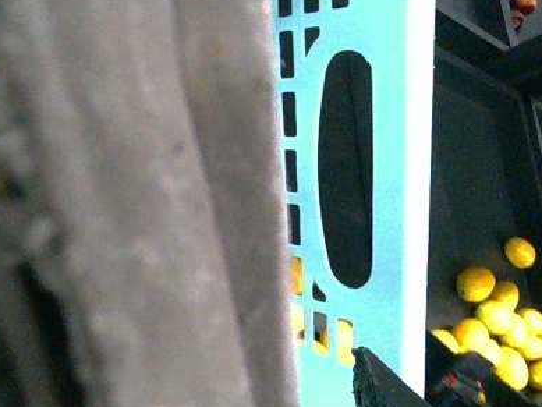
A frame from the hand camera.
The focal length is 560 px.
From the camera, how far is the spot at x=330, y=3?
Around 25.9 cm.
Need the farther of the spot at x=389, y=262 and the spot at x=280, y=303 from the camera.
The spot at x=389, y=262 lies farther out.
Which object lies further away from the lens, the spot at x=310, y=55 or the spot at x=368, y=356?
I think the spot at x=310, y=55.
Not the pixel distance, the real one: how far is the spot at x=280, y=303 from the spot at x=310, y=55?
20.7 cm or so.
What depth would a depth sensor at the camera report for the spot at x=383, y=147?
Somewhere near 25.0 cm.
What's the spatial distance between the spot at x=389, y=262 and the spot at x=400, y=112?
Roughly 6.6 cm in a straight line.
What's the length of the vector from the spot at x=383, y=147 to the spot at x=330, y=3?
They're about 6.9 cm apart.
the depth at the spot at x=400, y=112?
The spot at x=400, y=112 sits about 24.1 cm away.
